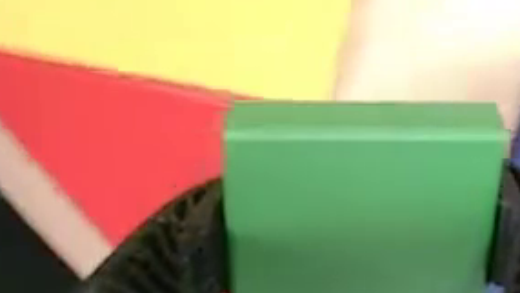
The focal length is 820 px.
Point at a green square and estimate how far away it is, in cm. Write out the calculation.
Pixel: (357, 204)
Opposite edges: (226, 221), (493, 221)
Size in the image = 493 - 226 = 267 px
True size ~ 3.9 cm
Depth = focal length * true size / size in the image = 820 * 3.9 / 267 = 12.0 cm
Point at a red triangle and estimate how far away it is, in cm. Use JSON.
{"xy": [122, 144], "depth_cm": 15.0}
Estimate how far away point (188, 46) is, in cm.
14.2
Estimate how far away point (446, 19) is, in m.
0.145
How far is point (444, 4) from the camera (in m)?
0.144
